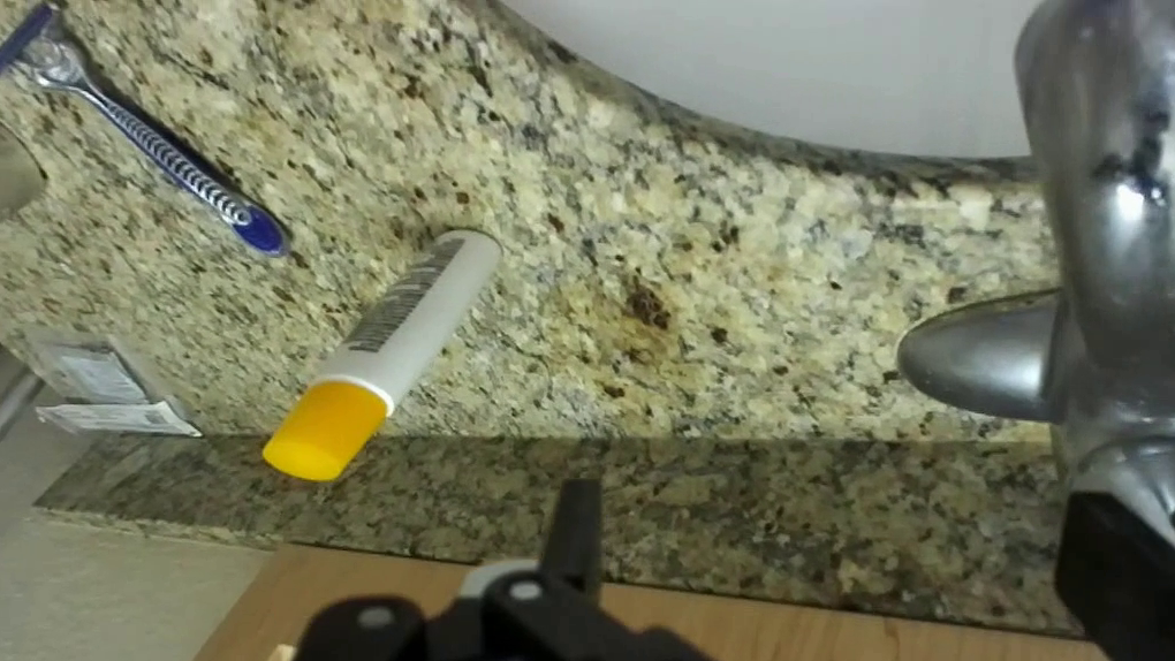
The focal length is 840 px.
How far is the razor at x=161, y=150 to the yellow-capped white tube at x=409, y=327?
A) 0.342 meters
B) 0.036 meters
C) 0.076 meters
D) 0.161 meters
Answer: D
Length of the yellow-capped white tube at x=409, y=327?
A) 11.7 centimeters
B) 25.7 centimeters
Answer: A
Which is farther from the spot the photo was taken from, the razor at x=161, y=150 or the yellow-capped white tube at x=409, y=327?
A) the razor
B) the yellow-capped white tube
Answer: A
